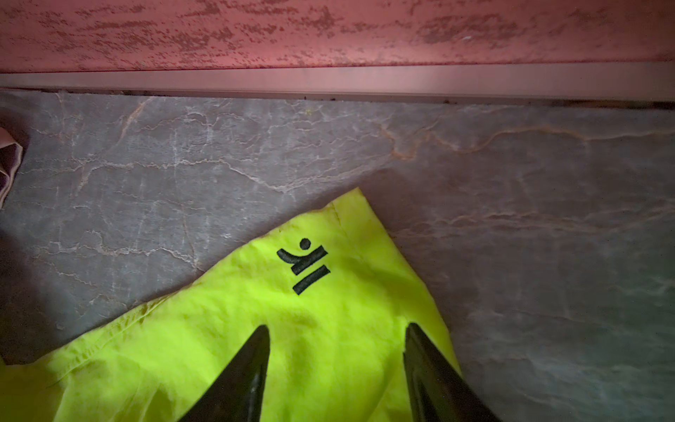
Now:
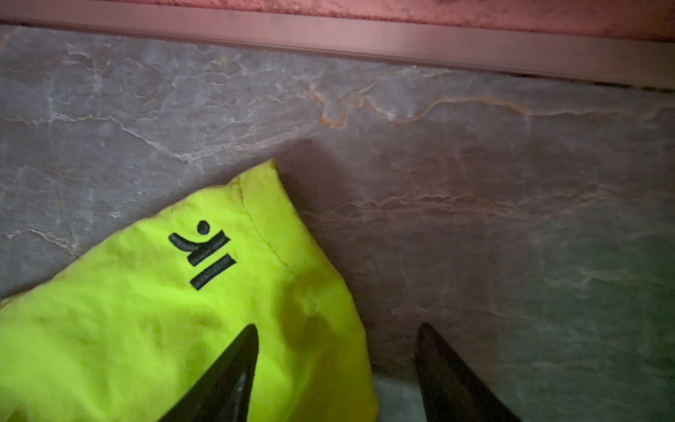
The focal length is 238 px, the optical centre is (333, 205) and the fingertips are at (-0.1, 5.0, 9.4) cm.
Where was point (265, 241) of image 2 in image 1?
[358, 254]
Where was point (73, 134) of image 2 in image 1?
[192, 174]
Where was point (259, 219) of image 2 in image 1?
[353, 237]
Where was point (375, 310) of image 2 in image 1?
[453, 314]
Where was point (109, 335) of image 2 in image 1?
[230, 330]
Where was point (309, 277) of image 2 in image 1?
[396, 285]
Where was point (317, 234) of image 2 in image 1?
[400, 249]
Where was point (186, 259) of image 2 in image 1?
[290, 270]
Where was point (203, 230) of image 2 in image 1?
[305, 246]
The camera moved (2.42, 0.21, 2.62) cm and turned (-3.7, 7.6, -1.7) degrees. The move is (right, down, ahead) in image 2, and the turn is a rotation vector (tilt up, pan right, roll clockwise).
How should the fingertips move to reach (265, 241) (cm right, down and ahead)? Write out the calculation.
Same point in image 1: (358, 254)
Lens distortion: small
Corrected for the turn = (358, 254) rotated by (3.7, -7.6, 1.7) degrees = (325, 238)
Parallax in x = 325 - 265 = 60 px
Pixels from centre = 325 - 333 = -8 px
Depth = (focal length * move right - pixels from centre * move ahead) / parallax = (238 * 2.42 - (-8) * 2.62) / 60 = (575.96 - (-20.96)) / 60 = 596.92 / 60 = 9.9 cm
Right of the camera = (x - centre x) * depth / focal length = (265 - 333) * 9.9 / 238 = -2.8 cm
Down from the camera = (y - centre y) * depth / focal length = (241 - 205) * 9.9 / 238 = 1.5 cm
From the fingertips = (right, down, depth) - fingertips = (-2.8, 1.5, 9.9) - (-0.1, 5.0, 9.4) = (-2.7, -3.5, 0.5) cm
Would the fingertips close on that exact spot? no
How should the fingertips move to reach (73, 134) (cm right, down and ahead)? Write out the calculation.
Same point in image 1: (192, 174)
Lens distortion: small
Corrected for the turn = (192, 174) rotated by (3.7, -7.6, 1.7) degrees = (145, 149)
Parallax in x = 145 - 73 = 72 px
Pixels from centre = 145 - 333 = -188 px
Depth = (focal length * move right - pixels from centre * move ahead) / parallax = (238 * 2.42 - (-188) * 2.62) / 72 = (575.96 - (-492.56)) / 72 = 1068.52 / 72 = 14.8 cm
Right of the camera ≈ -16.3 cm
Down from the camera ≈ -4.1 cm
From the fingertips = (right, down, depth) - fingertips = (-16.3, -4.1, 14.8) - (-0.1, 5.0, 9.4) = (-16.2, -9.1, 5.4) cm
Would the fingertips close on that exact spot? no
